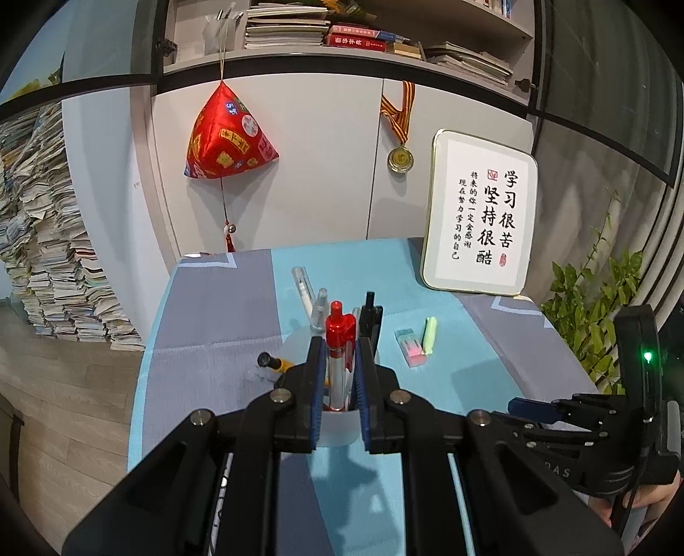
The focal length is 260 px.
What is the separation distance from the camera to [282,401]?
0.236 ft

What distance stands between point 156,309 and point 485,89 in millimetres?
1136

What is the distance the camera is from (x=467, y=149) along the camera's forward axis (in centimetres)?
32.3

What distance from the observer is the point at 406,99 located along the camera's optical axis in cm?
48.3

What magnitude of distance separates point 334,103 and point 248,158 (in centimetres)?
22.1

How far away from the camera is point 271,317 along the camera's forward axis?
317 millimetres

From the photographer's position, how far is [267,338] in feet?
0.95

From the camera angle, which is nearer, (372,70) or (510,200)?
(510,200)

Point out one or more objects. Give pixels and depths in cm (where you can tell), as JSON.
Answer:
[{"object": "black pen", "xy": [369, 319], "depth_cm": 16.7}, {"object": "red-capped pen", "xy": [340, 355], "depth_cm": 11.8}, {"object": "clear pen", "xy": [319, 312]}]

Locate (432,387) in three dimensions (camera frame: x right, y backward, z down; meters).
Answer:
(0.096, -0.253, 0.116)

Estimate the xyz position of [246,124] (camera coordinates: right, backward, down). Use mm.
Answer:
(-177, -393, -280)

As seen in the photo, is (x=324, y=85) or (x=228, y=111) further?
(x=324, y=85)

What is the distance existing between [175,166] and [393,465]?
66.6 cm

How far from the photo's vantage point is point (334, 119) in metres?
0.50

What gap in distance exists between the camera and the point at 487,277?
367 mm

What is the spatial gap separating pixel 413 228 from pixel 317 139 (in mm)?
371

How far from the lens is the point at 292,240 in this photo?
67.1cm

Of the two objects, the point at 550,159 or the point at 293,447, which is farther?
the point at 550,159
